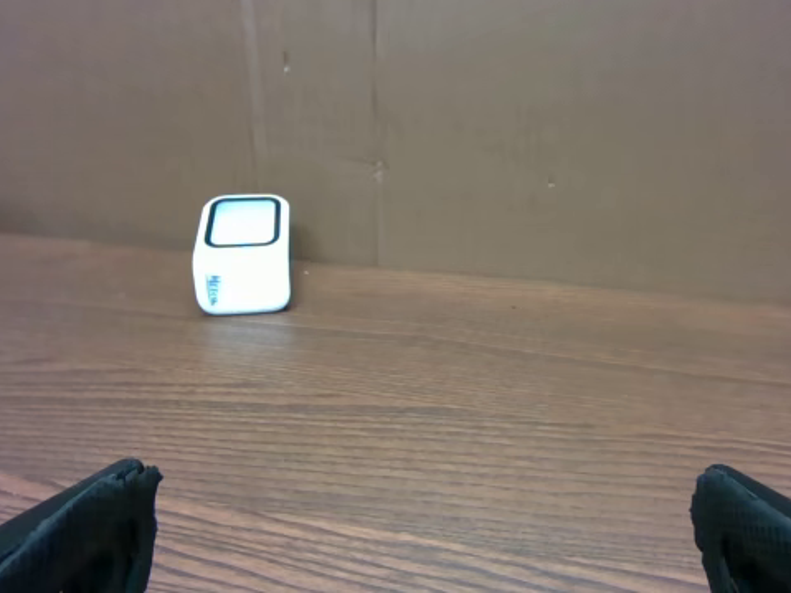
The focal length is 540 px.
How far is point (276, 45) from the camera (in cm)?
56.7
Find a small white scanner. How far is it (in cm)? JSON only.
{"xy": [241, 284], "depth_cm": 51.5}
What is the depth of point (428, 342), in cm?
49.6
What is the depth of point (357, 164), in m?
0.607
